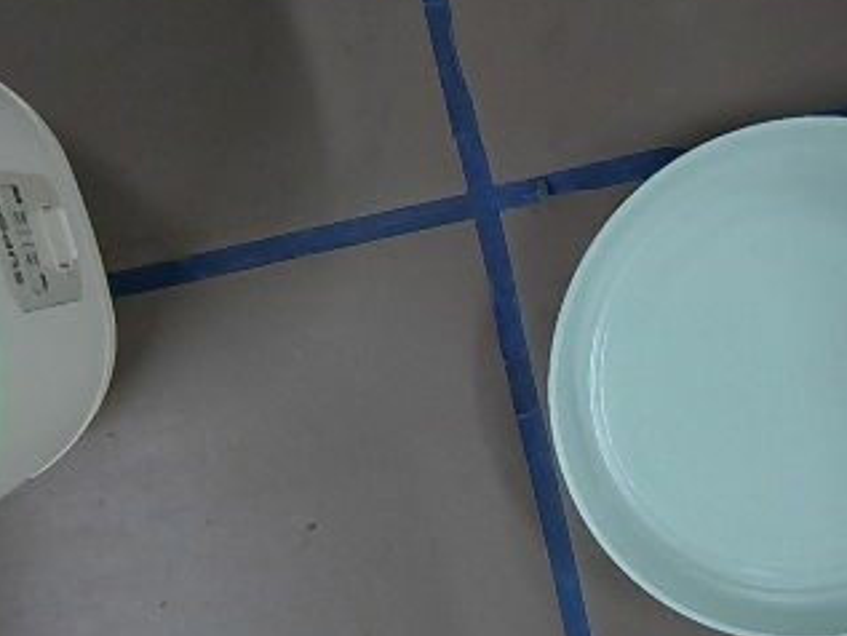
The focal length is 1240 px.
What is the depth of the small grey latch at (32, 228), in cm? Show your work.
Physical span ≈ 4.2 cm
Endpoints: (17, 174), (55, 305)
Span in pixels = √((55 − 17)² + (305 − 174)²) = 136 px
Depth = focal length × physical span ÷ span in pixels = 1240 × 4.2 ÷ 136 = 38.3 cm
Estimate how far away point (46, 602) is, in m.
0.499
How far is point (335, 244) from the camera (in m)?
0.486
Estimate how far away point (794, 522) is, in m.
0.494
